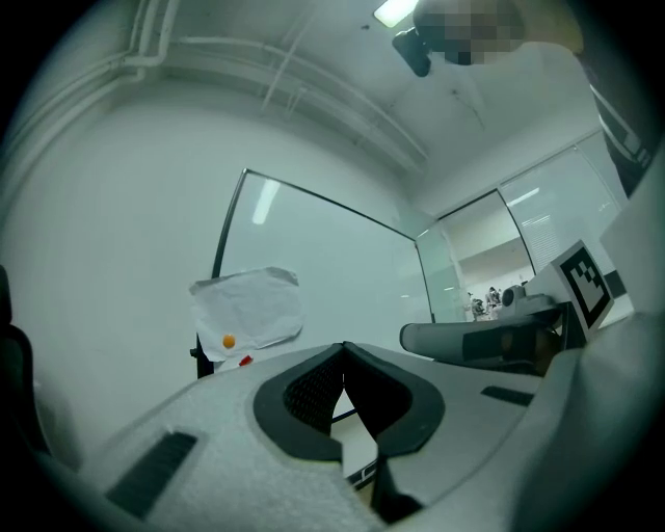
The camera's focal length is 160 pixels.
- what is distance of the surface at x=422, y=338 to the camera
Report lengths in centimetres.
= 10.9
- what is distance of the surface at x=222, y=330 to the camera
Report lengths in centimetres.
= 32.9
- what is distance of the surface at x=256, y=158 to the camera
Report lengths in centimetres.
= 92.1
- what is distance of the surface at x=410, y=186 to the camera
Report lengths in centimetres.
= 228.6
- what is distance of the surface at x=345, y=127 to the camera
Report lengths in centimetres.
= 176.6
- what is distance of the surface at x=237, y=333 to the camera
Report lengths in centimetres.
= 34.9
